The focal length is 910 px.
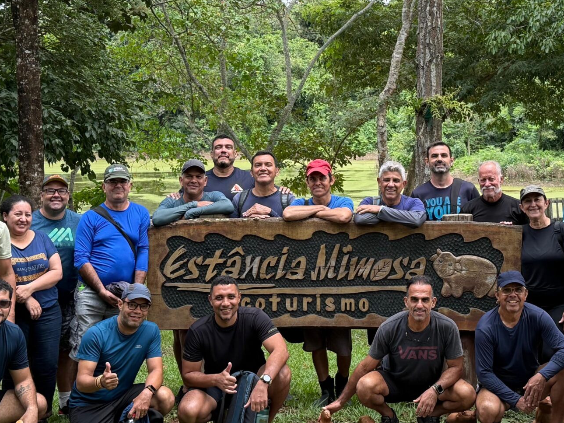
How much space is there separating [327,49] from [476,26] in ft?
10.7

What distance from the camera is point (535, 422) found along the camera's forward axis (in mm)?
5796

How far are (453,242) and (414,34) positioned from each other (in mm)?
12013

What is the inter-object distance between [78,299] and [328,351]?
3623 millimetres

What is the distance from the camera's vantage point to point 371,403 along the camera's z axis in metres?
5.59

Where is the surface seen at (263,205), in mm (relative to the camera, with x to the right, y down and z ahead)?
(-128, -46, 6459)

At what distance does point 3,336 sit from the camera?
17.4 ft

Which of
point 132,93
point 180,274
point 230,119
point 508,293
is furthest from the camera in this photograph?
point 230,119

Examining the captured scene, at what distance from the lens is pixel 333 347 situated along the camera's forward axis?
6.63m

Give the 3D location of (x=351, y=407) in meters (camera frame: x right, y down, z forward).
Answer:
(0.49, 1.35, 6.44)

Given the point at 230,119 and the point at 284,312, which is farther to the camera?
the point at 230,119

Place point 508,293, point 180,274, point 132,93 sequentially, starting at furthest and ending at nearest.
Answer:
point 132,93, point 180,274, point 508,293

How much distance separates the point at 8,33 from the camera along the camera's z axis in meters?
13.2

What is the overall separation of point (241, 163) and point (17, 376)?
23.6 meters

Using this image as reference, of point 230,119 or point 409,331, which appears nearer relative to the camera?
point 409,331

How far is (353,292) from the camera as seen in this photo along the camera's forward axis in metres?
6.29

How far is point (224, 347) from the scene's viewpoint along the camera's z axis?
562cm

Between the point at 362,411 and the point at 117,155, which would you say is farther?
the point at 117,155

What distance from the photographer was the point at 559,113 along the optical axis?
18.1 meters

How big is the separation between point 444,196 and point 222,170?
1620 millimetres

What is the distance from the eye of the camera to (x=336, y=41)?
18402mm

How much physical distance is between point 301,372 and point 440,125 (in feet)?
10.5

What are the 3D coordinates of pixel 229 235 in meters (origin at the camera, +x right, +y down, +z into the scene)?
(-0.35, 0.16, 6.33)
